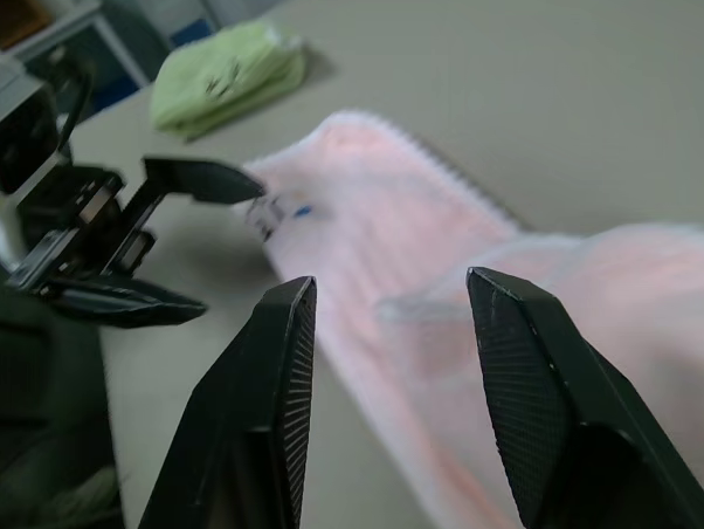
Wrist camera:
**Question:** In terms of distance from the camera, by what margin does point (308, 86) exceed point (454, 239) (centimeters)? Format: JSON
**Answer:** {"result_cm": 21.8}

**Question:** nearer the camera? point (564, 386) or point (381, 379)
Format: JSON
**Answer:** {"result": "point (564, 386)"}

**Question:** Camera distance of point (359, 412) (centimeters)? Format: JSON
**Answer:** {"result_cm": 20.1}

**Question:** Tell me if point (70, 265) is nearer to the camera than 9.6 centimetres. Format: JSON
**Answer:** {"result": false}

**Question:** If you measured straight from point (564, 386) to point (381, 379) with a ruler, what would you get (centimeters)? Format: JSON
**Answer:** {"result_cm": 14.6}

